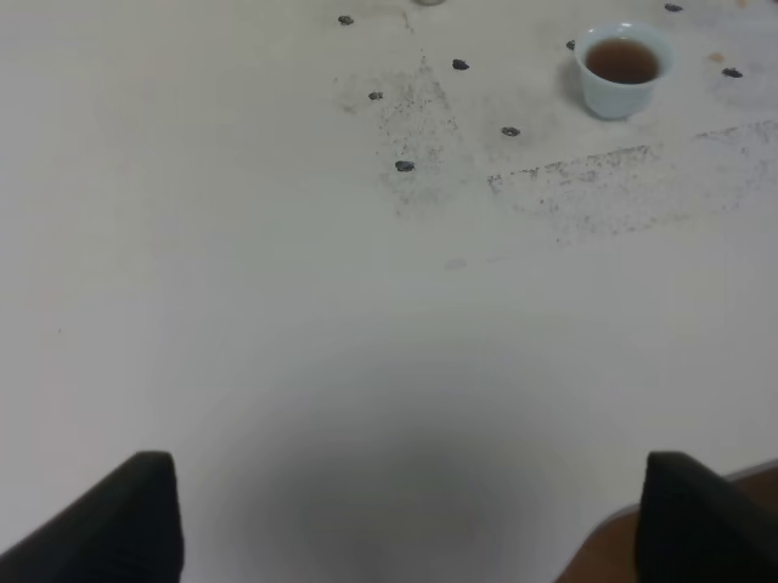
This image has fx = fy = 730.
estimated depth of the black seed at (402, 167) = 43 centimeters
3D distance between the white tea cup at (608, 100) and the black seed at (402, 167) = 13 centimeters
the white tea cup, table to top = 4 centimeters
